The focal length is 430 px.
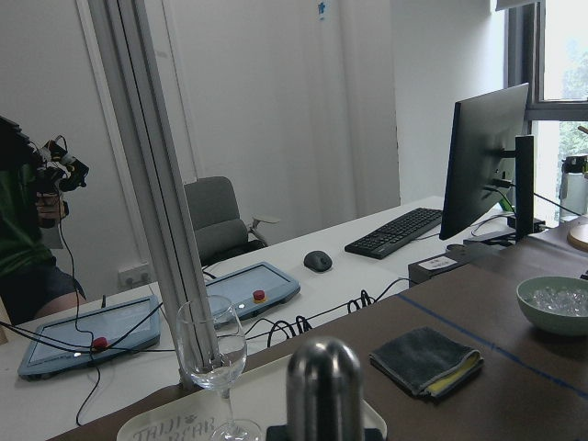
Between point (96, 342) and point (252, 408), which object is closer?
point (252, 408)

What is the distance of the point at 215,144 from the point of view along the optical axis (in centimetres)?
259.4

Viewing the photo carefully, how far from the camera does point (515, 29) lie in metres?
2.566

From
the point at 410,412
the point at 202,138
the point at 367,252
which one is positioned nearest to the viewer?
the point at 410,412

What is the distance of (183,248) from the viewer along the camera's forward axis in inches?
23.58

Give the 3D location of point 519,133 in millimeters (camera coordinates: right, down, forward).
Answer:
(646, -257, 1225)

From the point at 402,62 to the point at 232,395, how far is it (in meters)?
2.068

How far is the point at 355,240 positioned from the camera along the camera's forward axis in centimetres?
145.9

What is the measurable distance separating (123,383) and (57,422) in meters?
0.130

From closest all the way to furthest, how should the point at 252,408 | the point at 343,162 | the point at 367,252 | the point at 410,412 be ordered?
1. the point at 410,412
2. the point at 252,408
3. the point at 367,252
4. the point at 343,162

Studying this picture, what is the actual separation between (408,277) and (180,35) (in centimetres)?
193.1

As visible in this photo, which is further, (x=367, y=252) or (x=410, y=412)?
(x=367, y=252)

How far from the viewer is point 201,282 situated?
24.55 inches

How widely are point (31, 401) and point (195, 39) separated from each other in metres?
2.081

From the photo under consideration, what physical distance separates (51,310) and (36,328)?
0.142 m

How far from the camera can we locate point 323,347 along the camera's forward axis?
0.427ft

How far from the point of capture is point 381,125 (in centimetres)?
240.0

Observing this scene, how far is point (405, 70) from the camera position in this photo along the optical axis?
2276mm

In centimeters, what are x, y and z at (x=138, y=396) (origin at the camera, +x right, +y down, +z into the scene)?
(-30.1, 33.4, 82.3)

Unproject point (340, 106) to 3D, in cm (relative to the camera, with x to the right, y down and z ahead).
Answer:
(27.9, -71.1, 260.0)

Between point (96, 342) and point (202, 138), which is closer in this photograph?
point (96, 342)

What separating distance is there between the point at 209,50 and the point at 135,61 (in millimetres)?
2104

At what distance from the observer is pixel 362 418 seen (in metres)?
0.127
